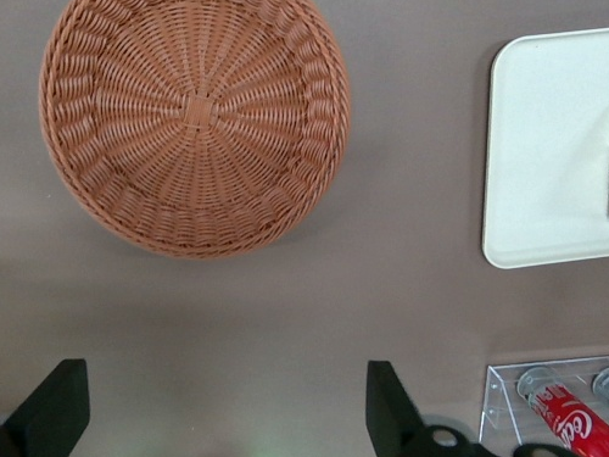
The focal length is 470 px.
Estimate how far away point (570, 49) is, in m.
0.498
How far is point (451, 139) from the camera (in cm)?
52.4
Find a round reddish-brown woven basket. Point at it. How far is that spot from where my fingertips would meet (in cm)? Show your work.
Where the fingertips would meet: at (231, 367), depth ≈ 16.3 cm
Round reddish-brown woven basket: at (194, 102), depth ≈ 48.1 cm
Ahead = object depth − fingertip depth = 48.1 − 16.3 = 31.8 cm
Right of the fingertips ≈ -6.1 cm
Down from the fingertips ≈ -16.7 cm
Total distance = √(ahead² + right² + down²) = √(31.8² + (-6.1)² + (-16.7)²) = 36.4 cm
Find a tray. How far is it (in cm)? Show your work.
Location: (559, 82)
Opposite edges: (567, 33), (567, 260)
Span in the image = 260 − 33 = 227 px
Physical span ≈ 26.5 cm
Depth = focal length × physical span ÷ span in the image = 470 × 26.5 ÷ 227 = 54.9 cm
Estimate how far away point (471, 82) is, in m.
0.505
